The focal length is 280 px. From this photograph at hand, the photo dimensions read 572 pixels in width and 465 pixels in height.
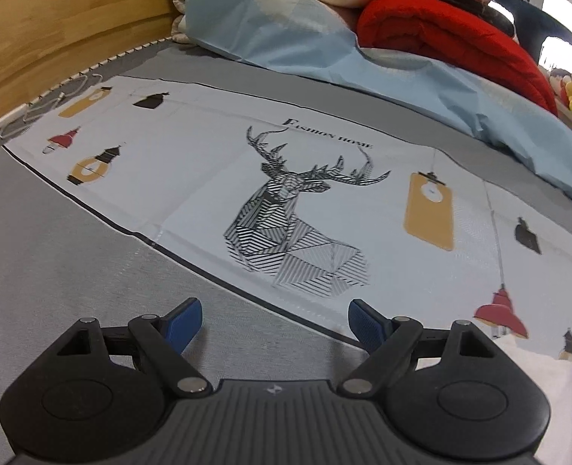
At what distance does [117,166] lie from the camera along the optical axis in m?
0.29

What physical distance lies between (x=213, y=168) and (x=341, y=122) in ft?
0.71

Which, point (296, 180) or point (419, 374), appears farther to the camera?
point (296, 180)

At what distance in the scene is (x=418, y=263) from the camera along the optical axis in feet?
0.78

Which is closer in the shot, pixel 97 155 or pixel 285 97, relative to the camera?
pixel 97 155

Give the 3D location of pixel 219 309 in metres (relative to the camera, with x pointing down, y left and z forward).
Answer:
(0.055, 0.047, 0.191)

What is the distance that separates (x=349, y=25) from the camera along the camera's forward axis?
0.55 metres

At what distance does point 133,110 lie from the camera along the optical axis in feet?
1.26

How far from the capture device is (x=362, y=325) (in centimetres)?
12.6

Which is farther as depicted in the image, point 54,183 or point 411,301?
point 54,183

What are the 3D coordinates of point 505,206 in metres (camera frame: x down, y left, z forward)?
(-0.040, -0.325, 0.322)

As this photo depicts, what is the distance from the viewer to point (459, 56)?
0.44m

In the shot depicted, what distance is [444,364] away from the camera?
6.3 centimetres

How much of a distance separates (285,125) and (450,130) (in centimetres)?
33.8

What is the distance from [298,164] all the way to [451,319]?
0.22 meters

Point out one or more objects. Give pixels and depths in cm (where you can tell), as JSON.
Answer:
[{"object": "grey mattress", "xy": [57, 254], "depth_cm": 19.9}, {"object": "light blue sheet", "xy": [321, 49], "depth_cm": 52.5}, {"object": "wooden headboard", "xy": [57, 31]}, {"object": "white garment", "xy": [560, 404]}, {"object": "red blanket", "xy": [453, 34], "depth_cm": 41.0}]

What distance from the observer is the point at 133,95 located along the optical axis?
42.2cm

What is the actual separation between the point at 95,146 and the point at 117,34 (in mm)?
572
